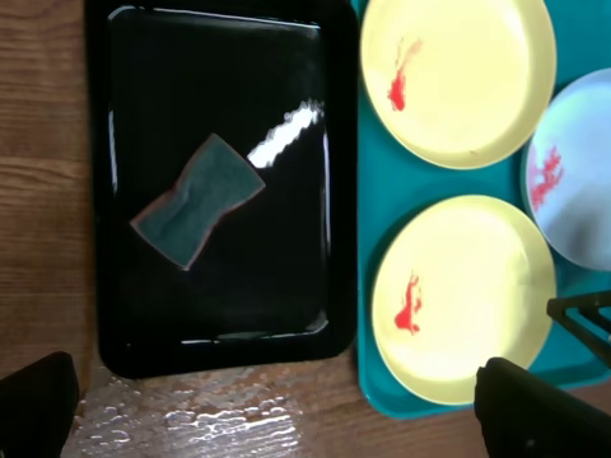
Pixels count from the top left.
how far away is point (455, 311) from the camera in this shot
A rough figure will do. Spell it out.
Thirty-nine centimetres.

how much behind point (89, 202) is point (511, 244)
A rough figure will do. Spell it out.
Eleven centimetres.

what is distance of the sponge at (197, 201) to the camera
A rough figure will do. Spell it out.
Twenty-nine centimetres.

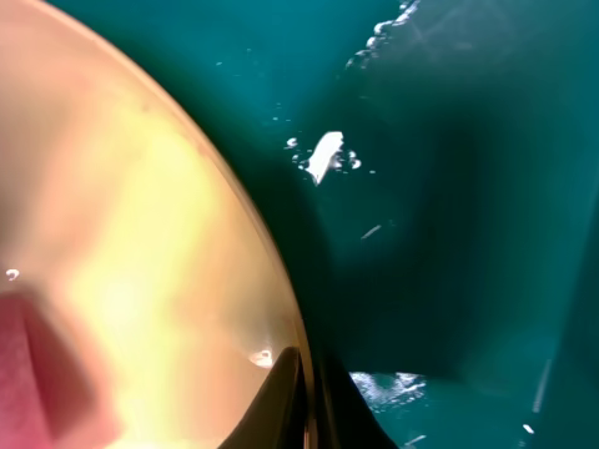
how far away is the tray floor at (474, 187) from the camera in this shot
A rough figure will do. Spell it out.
Eight centimetres.

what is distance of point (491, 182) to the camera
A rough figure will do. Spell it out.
Eight centimetres.

